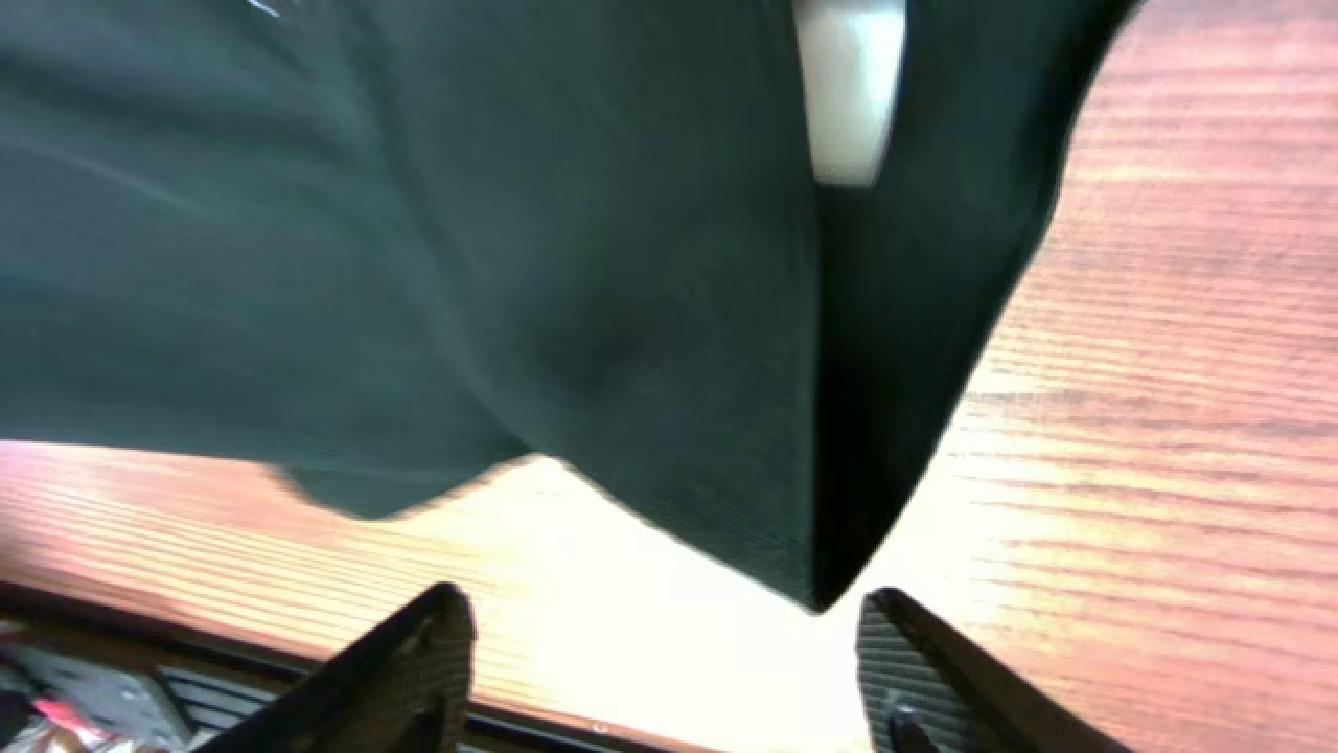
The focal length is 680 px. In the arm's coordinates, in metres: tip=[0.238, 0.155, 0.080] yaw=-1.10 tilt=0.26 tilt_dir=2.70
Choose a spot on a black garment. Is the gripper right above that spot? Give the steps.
Black garment: pixel (425, 237)
Going straight down, the gripper lands at: (730, 359)
Gap right in the picture ≈ -0.073 m
Gap up in the picture ≈ 0.020 m
Picture right, in the arm's axes = (cos(yaw), sin(yaw)) = (cos(-1.10), sin(-1.10)) = (0.454, -0.891)
Picture up, in the arm's axes = (-sin(yaw), cos(yaw)) = (0.891, 0.454)
Move = gap right · picture right + gap up · picture up = -0.073 · (0.454, -0.891) + 0.020 · (0.891, 0.454) = (-0.015, 0.074) m
Goal = tip + move = (0.238, 0.155) + (-0.015, 0.074) = (0.223, 0.229) m
Length of the move = √((-0.015)² + 0.074²) = 0.076 m
Lined up (within 0.02 m)? 0.076 ≥ 0.02, so no
